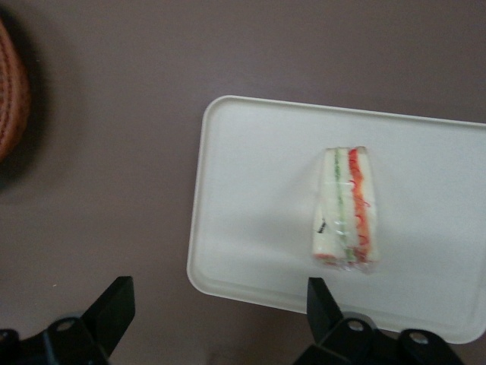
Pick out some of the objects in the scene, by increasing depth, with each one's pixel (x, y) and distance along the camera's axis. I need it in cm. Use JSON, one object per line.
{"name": "wrapped sandwich", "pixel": [345, 224], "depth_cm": 34.2}
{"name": "white tray", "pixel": [256, 190], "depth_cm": 38.5}

